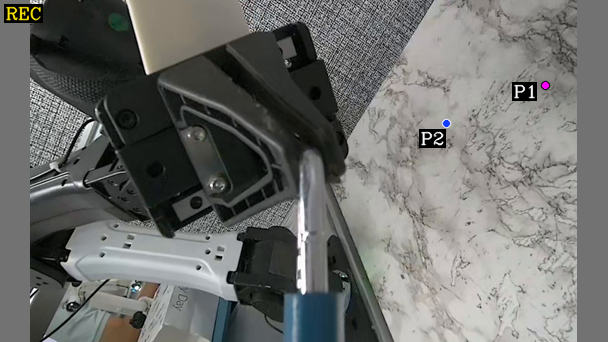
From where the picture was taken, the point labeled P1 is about 0.341m away.
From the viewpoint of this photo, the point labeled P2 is 0.449m away.
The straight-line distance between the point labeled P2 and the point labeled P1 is 0.122m.
